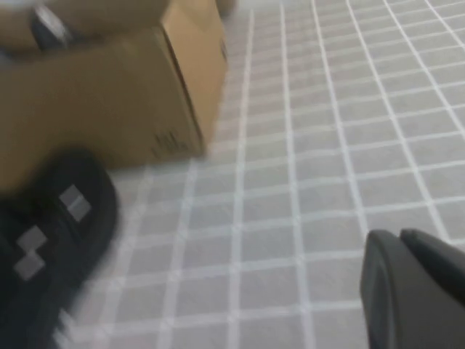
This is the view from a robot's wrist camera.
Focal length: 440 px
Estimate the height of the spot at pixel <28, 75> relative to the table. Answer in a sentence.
Its height is 121 mm.
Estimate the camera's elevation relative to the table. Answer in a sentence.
The camera is at 243 mm.
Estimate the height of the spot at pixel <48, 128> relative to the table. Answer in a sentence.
Its height is 66 mm.
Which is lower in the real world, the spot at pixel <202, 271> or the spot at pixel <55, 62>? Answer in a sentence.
It's the spot at pixel <202, 271>.
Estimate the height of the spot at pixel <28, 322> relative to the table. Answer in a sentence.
It's 21 mm up.
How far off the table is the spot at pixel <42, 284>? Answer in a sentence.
It's 25 mm up.
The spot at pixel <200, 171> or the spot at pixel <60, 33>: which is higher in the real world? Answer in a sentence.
The spot at pixel <60, 33> is higher.
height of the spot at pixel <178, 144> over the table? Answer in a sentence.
Its height is 23 mm.
